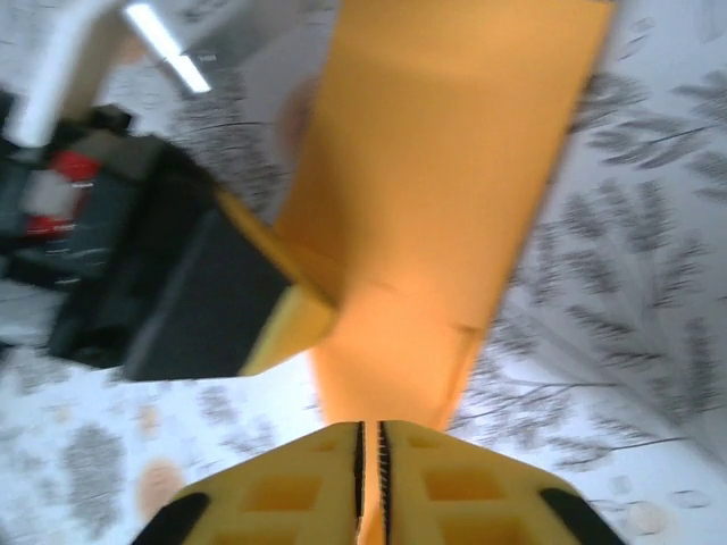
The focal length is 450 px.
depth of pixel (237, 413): 19.6 cm
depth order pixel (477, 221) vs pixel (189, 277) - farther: pixel (477, 221)
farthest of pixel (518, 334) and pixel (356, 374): pixel (356, 374)
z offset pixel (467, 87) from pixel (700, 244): 3.1 cm
